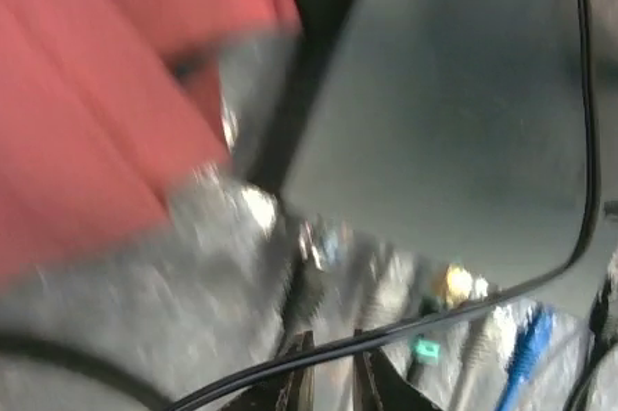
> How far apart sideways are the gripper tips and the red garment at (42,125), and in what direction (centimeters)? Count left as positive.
+5.7
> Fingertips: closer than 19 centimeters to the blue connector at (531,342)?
yes
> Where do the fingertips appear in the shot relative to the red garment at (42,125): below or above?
below
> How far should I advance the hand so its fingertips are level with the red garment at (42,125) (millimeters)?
11
